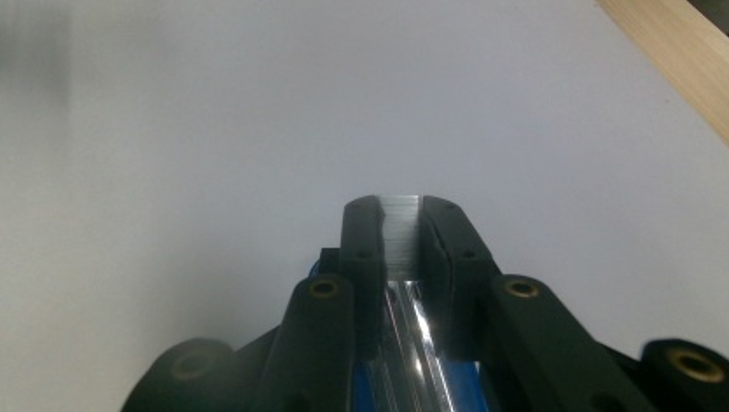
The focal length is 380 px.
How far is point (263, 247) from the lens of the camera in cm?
17.4

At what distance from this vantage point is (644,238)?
17.5 cm

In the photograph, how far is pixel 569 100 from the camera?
0.217 meters

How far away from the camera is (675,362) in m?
0.054

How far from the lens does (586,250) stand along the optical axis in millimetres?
173

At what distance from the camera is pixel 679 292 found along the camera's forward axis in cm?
16.3

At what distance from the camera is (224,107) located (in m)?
0.215

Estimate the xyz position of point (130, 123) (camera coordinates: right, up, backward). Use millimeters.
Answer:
(-130, 46, -210)

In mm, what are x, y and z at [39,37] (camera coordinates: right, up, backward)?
(-211, 110, -245)

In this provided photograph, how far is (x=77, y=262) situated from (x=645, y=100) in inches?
12.10

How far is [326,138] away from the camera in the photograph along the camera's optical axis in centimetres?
20.4

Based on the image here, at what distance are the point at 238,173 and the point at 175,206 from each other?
34mm

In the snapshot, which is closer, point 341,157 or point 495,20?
point 341,157

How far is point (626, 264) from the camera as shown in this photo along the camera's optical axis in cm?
17.0

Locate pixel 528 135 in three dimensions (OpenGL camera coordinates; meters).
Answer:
(0.089, 0.038, -0.205)

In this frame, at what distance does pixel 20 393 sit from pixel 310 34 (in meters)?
0.230

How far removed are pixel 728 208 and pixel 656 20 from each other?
17.9 centimetres

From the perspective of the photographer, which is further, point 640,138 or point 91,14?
point 91,14

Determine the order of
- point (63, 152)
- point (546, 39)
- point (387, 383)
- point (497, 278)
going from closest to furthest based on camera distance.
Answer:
point (497, 278), point (387, 383), point (63, 152), point (546, 39)

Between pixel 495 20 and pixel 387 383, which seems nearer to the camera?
pixel 387 383

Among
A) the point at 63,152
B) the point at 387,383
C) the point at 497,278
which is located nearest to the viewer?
the point at 497,278

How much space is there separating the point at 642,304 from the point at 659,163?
0.268ft

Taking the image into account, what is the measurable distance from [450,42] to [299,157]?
4.96 inches
